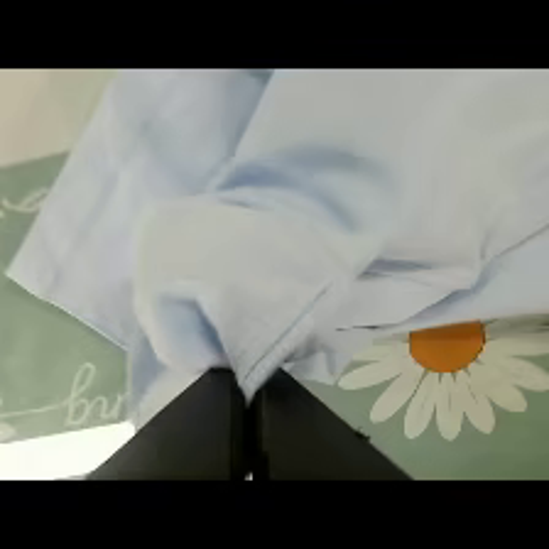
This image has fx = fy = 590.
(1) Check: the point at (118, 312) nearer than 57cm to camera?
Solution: yes
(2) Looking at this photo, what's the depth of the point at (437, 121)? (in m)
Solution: 0.251m
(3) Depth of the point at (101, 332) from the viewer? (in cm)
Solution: 31.5cm
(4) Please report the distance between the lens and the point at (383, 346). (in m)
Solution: 0.310m
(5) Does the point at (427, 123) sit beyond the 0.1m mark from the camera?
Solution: yes
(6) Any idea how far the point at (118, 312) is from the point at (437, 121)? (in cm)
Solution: 18.1cm
